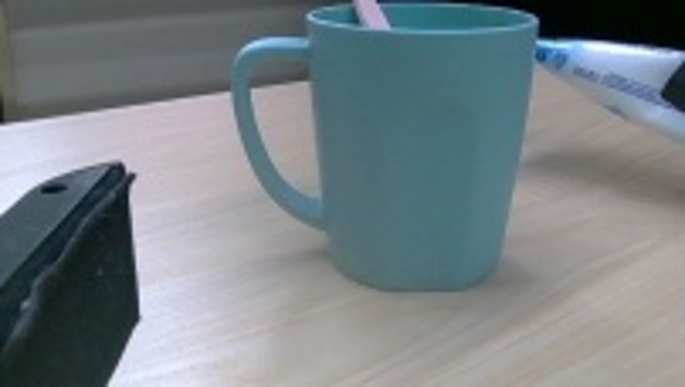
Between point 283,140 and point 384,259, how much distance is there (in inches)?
8.47

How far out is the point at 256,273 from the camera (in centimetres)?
30.2

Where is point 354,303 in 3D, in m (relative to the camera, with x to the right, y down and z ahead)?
(0.004, 0.041, 0.279)

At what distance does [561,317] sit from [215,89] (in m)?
1.551

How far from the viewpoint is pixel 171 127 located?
1.649ft

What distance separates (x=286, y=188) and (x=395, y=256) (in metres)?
0.055

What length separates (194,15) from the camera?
1643mm

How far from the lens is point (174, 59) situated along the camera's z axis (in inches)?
65.05

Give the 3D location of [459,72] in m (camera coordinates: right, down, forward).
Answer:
(0.039, -0.041, 0.246)

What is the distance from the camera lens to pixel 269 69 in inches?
71.67

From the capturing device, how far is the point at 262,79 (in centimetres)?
182.2

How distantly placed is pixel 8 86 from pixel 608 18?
3.933 ft

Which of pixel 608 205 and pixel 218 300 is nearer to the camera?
pixel 218 300

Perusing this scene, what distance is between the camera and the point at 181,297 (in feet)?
0.923

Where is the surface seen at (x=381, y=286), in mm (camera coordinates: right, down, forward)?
(15, 36, 287)

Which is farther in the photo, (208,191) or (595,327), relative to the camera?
(208,191)

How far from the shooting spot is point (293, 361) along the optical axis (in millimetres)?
242

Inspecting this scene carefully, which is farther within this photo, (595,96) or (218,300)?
(595,96)

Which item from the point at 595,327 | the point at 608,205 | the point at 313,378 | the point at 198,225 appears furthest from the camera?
the point at 608,205

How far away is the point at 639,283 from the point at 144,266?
0.655ft

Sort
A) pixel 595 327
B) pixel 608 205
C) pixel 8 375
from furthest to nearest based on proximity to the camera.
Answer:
pixel 608 205 → pixel 595 327 → pixel 8 375

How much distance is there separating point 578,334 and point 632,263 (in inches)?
2.67

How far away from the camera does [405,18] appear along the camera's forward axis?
31.8 centimetres
